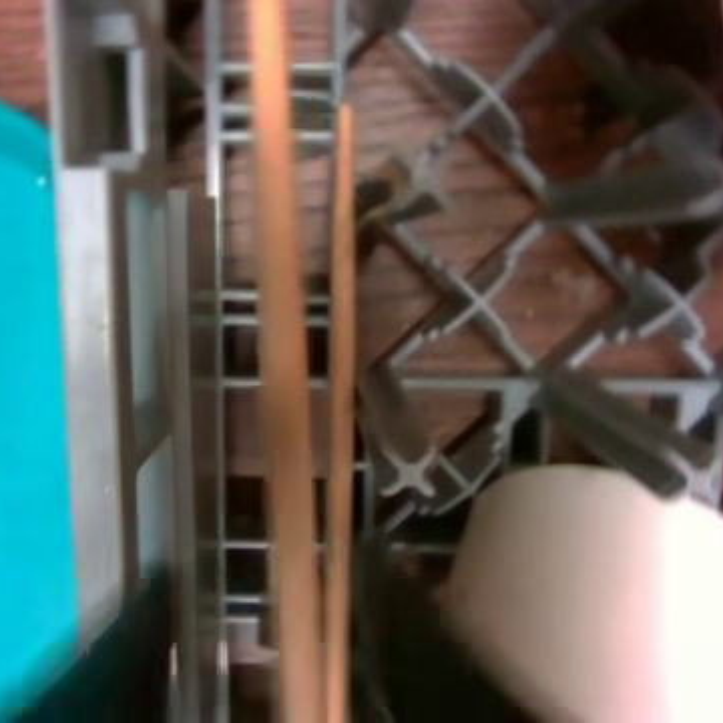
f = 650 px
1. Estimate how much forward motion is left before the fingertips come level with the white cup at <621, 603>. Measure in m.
0.028 m along the approach axis.
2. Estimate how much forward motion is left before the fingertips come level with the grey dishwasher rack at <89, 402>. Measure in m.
0.027 m along the approach axis.
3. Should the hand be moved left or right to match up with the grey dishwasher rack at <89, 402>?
From what I can see, left.
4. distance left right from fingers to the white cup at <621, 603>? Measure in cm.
Close to 7.1 cm to the right.
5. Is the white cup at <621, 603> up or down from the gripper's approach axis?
Move down.
